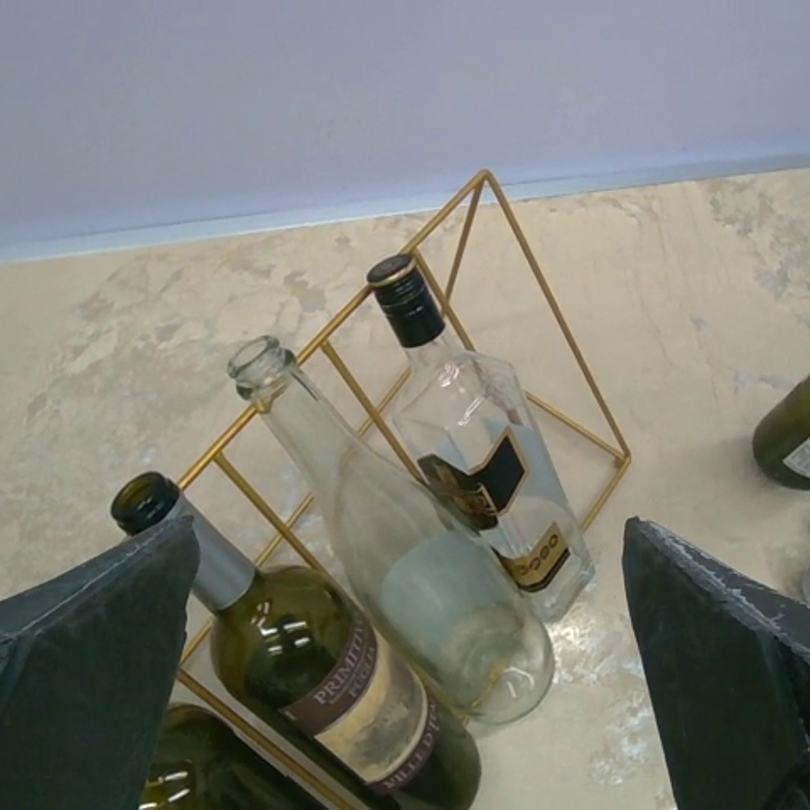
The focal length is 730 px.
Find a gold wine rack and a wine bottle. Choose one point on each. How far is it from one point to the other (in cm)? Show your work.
Gold wine rack: pixel (211, 699), depth ≈ 35.6 cm
Wine bottle: pixel (309, 667), depth ≈ 34.7 cm
Difference across the image ≈ 5.4 cm
Depth difference = 35.6 - 34.7 = 0.9 cm
Total distance = √(difference across the image² + depth difference²) = √(5.4² + 0.9²) = 5.5 cm
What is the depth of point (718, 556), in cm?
60.2
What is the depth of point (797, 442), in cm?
55.0
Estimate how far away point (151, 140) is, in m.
0.601
